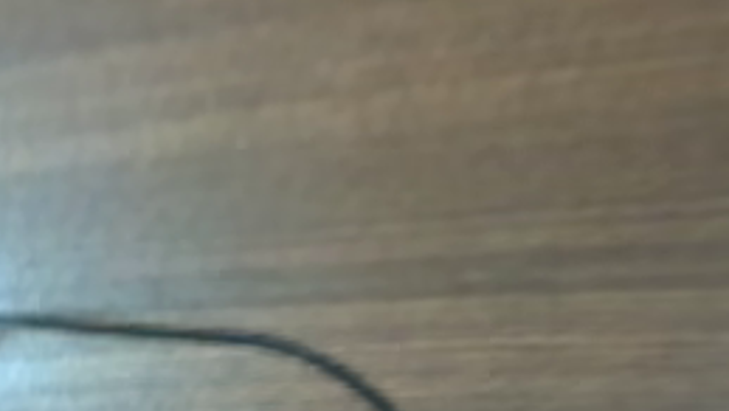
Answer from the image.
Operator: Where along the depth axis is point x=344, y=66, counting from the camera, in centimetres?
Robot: 30.2 cm
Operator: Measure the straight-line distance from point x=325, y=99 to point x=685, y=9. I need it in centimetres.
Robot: 11.3 cm
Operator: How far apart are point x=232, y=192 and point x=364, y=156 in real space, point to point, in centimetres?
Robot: 4.5 cm
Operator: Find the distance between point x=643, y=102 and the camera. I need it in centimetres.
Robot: 28.6 cm
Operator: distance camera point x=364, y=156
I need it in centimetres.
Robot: 29.6 cm
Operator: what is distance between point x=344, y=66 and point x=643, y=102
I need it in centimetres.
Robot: 9.3 cm
